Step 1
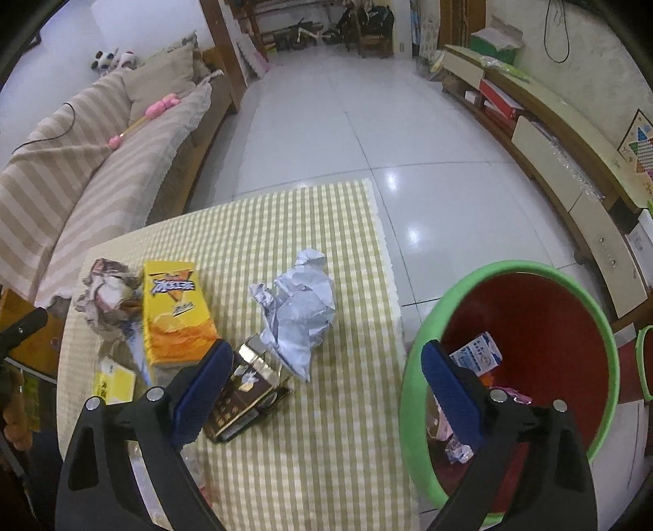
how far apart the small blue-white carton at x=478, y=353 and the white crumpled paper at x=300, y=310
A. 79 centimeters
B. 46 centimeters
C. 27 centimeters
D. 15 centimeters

C

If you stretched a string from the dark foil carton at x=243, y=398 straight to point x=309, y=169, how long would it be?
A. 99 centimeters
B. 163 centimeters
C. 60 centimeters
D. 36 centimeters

A

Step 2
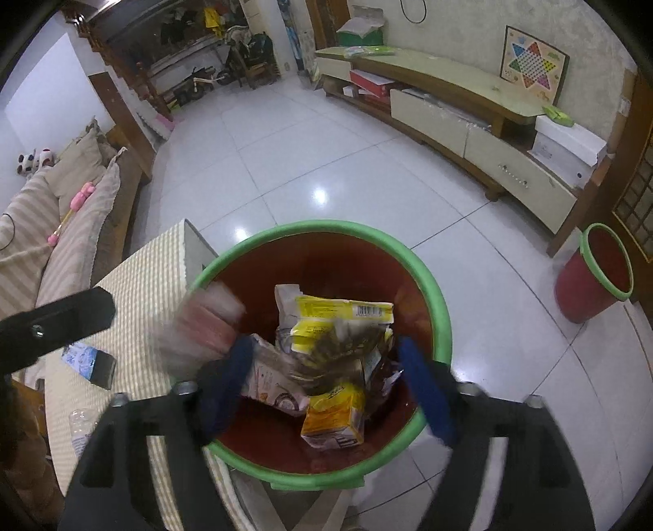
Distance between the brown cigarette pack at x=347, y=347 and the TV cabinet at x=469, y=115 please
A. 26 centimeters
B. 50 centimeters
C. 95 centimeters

C

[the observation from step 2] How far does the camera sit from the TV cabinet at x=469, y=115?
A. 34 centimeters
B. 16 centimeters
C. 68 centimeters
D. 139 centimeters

C

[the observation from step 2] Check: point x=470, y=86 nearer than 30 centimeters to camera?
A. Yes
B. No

B

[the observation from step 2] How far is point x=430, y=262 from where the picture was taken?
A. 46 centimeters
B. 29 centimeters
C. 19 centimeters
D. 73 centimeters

D

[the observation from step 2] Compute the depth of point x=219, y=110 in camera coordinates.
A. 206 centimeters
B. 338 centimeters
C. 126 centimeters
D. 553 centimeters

A

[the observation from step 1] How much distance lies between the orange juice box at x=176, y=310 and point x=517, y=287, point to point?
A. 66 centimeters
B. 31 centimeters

B

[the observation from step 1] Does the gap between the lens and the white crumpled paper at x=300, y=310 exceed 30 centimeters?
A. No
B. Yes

A

